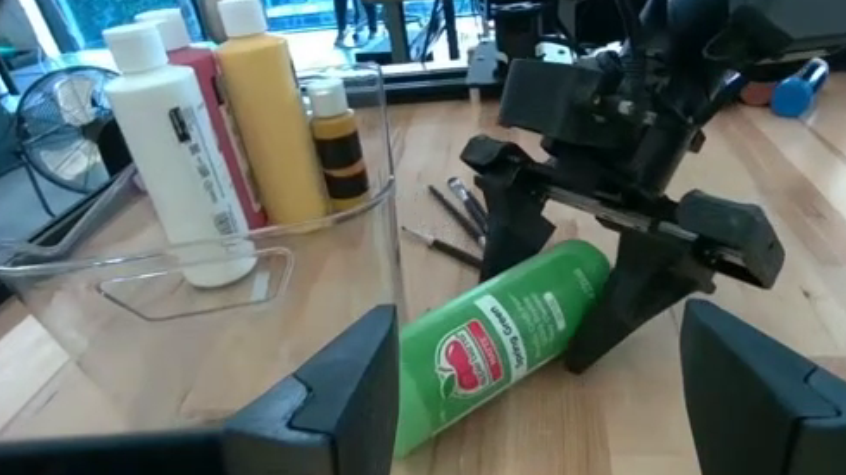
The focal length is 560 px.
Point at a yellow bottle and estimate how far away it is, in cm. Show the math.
Location: (273, 120)
Opposite edges: (233, 119), (302, 100)
Apparent size = √((302 - 233)² + (119 - 100)²) = 72 px
Real size ≈ 4.8 cm
Depth = focal length · real size / apparent size = 560 · 4.8 / 72 = 37.3 cm
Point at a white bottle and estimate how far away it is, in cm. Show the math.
Location: (178, 147)
Opposite edges: (138, 169), (215, 137)
Apparent size = √((215 - 138)² + (169 - 137)²) = 83 px
Real size ≈ 4.6 cm
Depth = focal length · real size / apparent size = 560 · 4.6 / 83 = 31.0 cm
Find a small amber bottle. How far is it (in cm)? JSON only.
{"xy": [334, 147], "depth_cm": 41.6}
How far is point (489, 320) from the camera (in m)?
0.246
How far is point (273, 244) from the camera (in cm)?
21.6
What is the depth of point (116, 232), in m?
0.319
